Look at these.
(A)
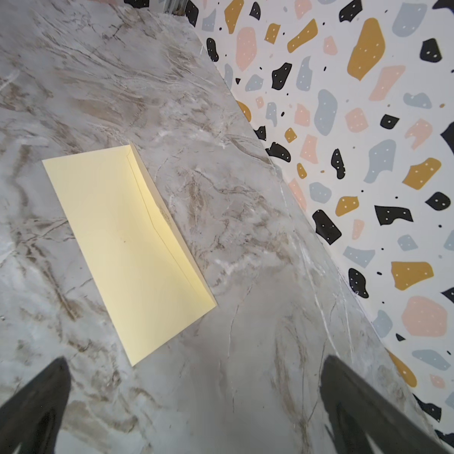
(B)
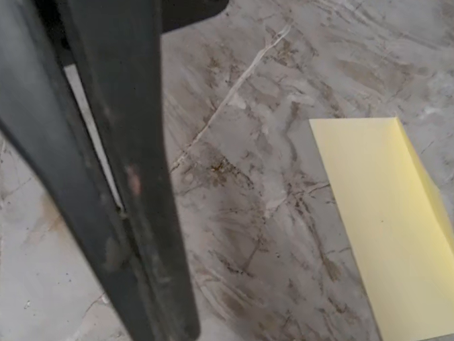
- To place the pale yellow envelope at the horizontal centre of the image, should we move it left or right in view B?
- left
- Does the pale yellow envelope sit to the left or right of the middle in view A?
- left
